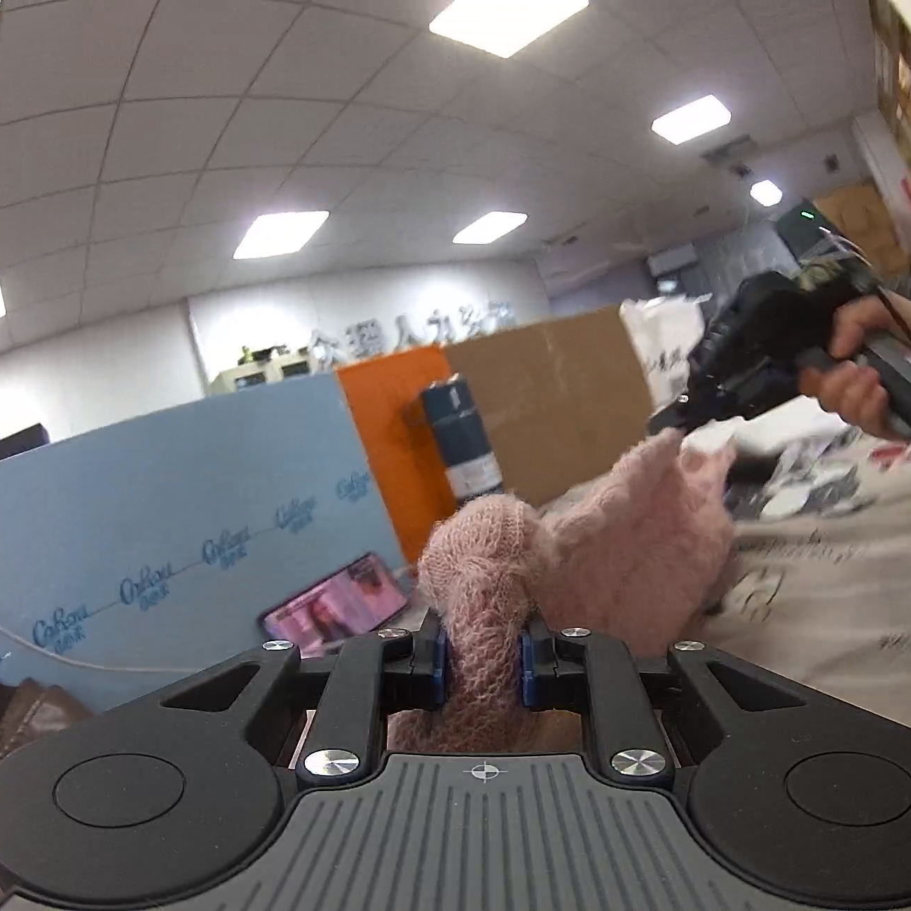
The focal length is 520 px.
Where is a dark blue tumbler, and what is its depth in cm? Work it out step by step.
Position in the image: (465, 442)
Edges: (438, 448), (486, 431)
Size in pixels = √((486 - 438)² + (448 - 431)²) = 51 px
Real size ≈ 6.4 cm
Depth = focal length × real size / size in pixels = 520 × 6.4 / 51 = 65.3 cm
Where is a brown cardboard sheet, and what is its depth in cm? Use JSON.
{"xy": [549, 400], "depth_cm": 83.0}
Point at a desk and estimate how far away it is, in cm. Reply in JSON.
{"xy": [872, 603], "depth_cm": 22.7}
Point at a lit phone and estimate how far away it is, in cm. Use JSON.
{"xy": [339, 607], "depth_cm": 48.3}
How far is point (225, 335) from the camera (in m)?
3.79
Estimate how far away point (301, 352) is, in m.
3.86
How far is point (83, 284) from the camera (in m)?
2.48
